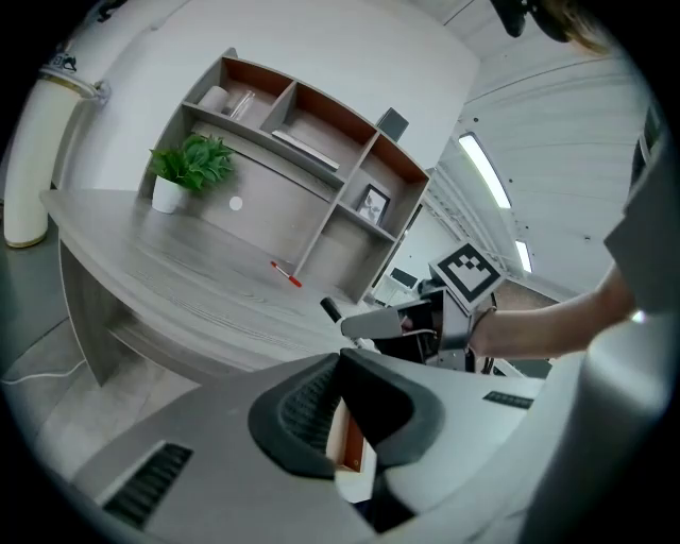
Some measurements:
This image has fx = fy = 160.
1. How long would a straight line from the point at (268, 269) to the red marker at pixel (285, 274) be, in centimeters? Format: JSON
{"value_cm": 5.4}
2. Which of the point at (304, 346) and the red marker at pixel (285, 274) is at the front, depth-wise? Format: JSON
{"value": "point at (304, 346)"}
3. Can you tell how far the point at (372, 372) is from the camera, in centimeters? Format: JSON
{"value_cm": 7.4}
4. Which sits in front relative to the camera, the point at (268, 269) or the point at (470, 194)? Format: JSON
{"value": "point at (268, 269)"}
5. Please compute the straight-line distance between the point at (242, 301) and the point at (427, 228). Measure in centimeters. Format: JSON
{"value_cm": 430.1}
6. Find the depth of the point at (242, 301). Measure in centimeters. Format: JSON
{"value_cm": 25.7}
